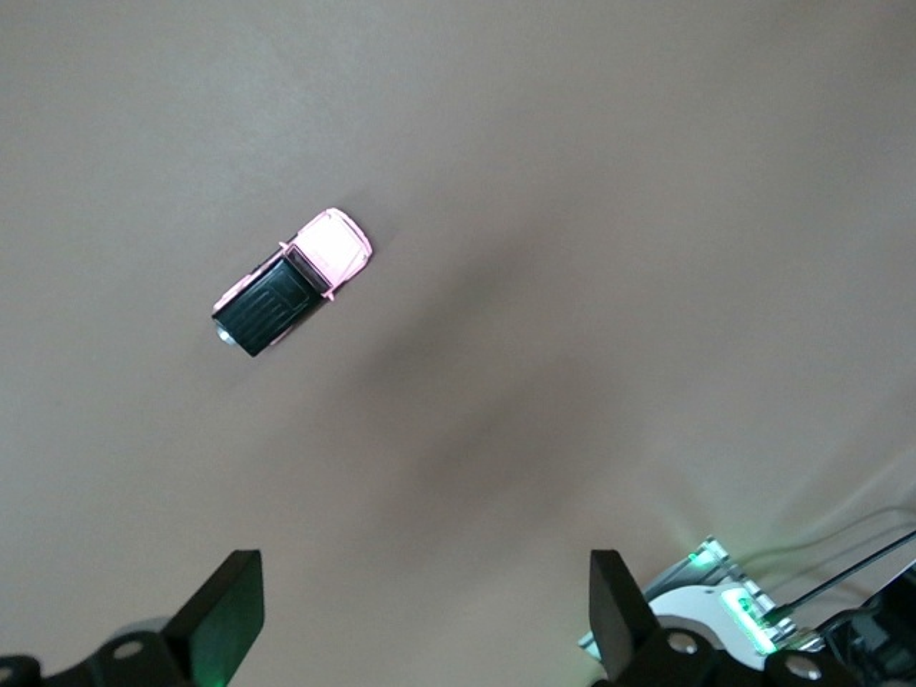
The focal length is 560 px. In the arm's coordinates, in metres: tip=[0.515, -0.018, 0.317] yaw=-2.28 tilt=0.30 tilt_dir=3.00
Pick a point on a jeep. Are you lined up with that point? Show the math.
Jeep: at (294, 281)
Going straight down, the gripper lands at: (385, 297)
Gap right in the image ≈ -0.066 m
Gap up in the image ≈ 0.028 m
Image right, in the arm's axes = (cos(yaw), sin(yaw)) = (cos(-2.28), sin(-2.28)) = (-0.651, -0.759)
Image up, in the arm's axes = (-sin(yaw), cos(yaw)) = (0.759, -0.651)
Move = gap right × image right + gap up × image up = -0.066 × (-0.651, -0.759) + 0.028 × (0.759, -0.651) = (0.064, 0.032) m
Target = tip + move = (0.515, -0.018) + (0.064, 0.032) = (0.579, 0.014) m
Length of the move = √(0.064² + 0.032²) = 0.072 m
Lined up (within 0.02 m)? 0.072 ≥ 0.02, so no
